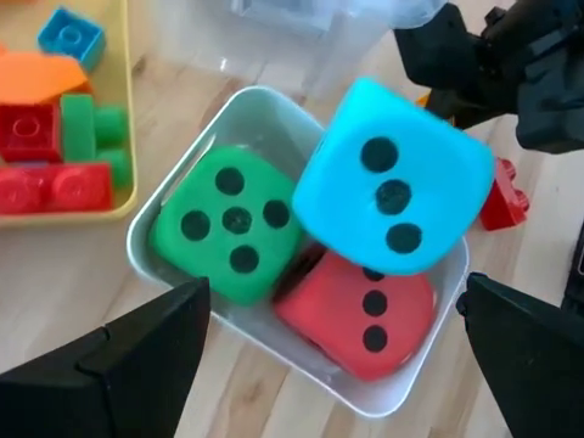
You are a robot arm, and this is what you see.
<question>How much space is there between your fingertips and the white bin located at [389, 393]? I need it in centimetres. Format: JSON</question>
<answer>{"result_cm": 17.4}</answer>
